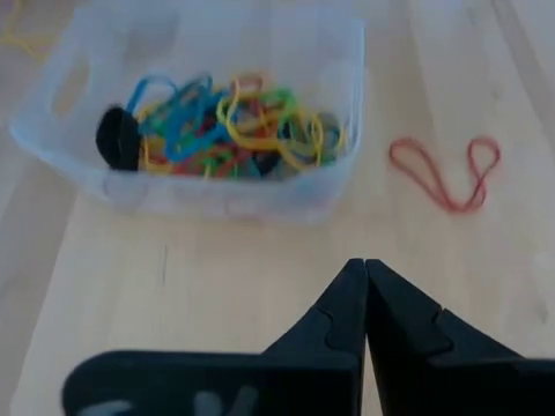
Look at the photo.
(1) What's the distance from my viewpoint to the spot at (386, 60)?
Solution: roughly 34.6 cm
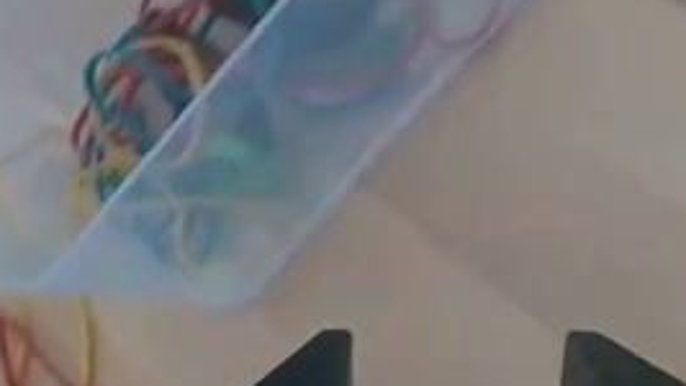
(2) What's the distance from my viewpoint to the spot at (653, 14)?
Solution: roughly 23.2 cm
